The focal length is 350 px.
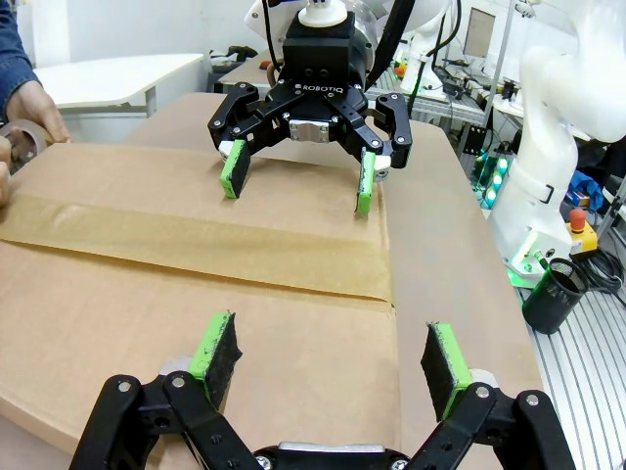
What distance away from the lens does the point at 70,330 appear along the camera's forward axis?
14.2 centimetres

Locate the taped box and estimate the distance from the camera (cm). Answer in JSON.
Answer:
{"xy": [118, 323], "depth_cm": 15.1}

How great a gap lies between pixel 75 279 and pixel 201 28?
3014 millimetres

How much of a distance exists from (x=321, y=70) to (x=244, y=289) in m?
0.18

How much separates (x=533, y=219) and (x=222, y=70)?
2.78 meters

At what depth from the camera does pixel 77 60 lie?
4.474 feet

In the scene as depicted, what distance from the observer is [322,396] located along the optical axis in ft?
0.46

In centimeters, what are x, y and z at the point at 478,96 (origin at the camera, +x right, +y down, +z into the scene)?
(86.4, -74.9, 161.2)

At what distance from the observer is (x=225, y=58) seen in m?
2.64

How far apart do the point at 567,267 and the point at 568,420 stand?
247 mm

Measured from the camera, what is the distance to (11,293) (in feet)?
0.49

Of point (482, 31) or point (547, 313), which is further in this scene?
point (482, 31)

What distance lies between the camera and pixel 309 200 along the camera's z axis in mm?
247

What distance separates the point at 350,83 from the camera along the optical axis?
274 mm

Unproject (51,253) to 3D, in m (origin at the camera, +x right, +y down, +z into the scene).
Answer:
(-0.165, 0.008, 0.181)

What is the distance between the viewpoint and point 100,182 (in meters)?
0.24

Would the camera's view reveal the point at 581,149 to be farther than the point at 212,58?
No

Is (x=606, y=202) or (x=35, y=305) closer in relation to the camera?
(x=35, y=305)
